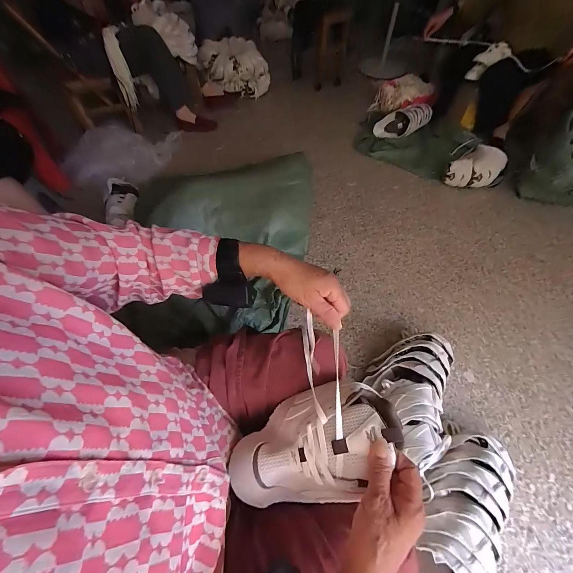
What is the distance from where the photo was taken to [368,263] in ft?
3.552

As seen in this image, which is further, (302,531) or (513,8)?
(513,8)

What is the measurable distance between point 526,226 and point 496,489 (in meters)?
1.110

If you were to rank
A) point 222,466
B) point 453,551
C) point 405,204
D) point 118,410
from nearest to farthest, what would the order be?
point 118,410, point 222,466, point 453,551, point 405,204

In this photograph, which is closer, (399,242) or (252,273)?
(252,273)

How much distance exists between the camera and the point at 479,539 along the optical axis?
1.737 feet

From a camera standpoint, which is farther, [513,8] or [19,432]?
[513,8]

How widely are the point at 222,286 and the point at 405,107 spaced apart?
1.658m

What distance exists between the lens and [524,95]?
131.4cm

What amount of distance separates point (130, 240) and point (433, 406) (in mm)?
727

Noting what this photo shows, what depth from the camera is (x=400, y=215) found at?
122.9 centimetres

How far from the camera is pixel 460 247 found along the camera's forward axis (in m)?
1.134

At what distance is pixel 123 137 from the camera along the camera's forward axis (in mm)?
1316

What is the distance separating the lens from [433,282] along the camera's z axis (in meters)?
1.040

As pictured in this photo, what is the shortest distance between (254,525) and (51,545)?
262mm

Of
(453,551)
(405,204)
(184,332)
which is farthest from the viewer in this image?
(405,204)

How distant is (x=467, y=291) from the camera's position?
40.13 inches

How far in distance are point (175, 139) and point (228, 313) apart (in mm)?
1048

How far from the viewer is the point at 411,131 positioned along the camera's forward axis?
1.508m

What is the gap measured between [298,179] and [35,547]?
1026 mm

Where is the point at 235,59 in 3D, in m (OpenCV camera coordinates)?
(-0.260, -1.151, 1.380)

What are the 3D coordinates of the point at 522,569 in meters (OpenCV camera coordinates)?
(0.532, 0.638, 0.615)

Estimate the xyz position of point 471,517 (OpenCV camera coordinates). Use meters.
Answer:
(0.377, 0.469, 0.554)
